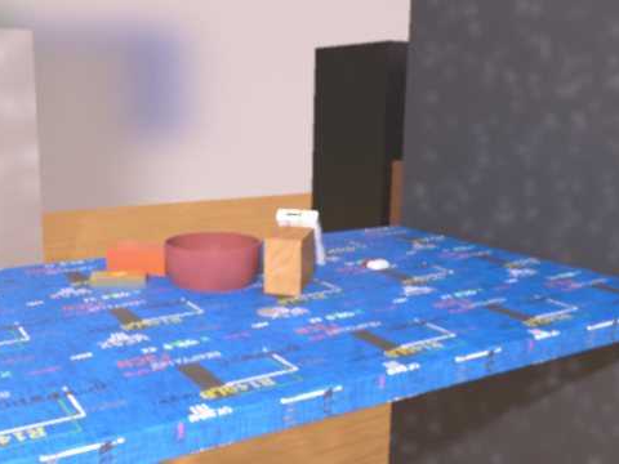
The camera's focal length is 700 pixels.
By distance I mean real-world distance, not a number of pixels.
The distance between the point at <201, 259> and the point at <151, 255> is 0.12 m.
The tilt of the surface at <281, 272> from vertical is 0 deg.
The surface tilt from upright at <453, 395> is 0 deg.
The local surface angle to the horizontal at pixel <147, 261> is 90 deg.
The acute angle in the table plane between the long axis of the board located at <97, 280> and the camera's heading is 77 deg.
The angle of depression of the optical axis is 11 deg.
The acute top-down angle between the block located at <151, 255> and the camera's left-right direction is 16 deg.
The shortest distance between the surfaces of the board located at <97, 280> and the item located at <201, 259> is 0.03 m.
